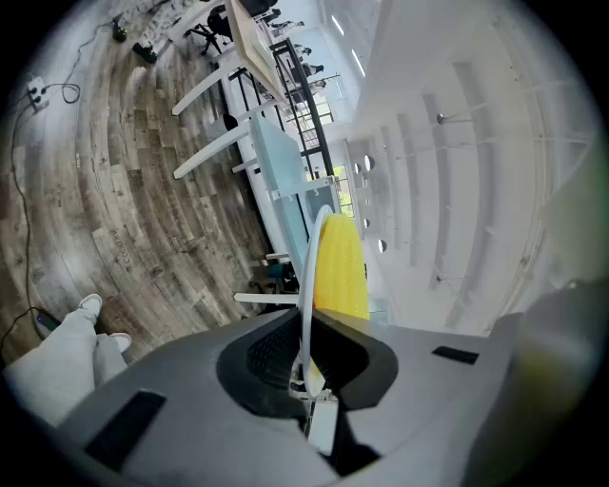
(1) distance camera pixel column 285, row 287
Solution: 185 cm
(2) I wonder if pixel column 217, row 169 is further away from the camera than pixel column 281, row 161. Write 1 for yes and 0 for no.
Solution: 1
(3) In this picture, how far from the camera is pixel column 421, row 157?
Solution: 322 cm
(4) Which has more distance from the camera: pixel column 213, row 248 or pixel column 392, row 305?
Solution: pixel column 392, row 305
(5) For this image, determine the depth of pixel column 414, row 188.
Solution: 410 cm
(6) Please estimate how far pixel column 285, row 287 lies from pixel column 414, row 188.
Solution: 524 cm
(7) Pixel column 421, row 157 and pixel column 281, row 161: distance?
Solution: 487 cm
(8) Pixel column 392, row 305 and pixel column 213, row 248: distance?
Solution: 713 cm
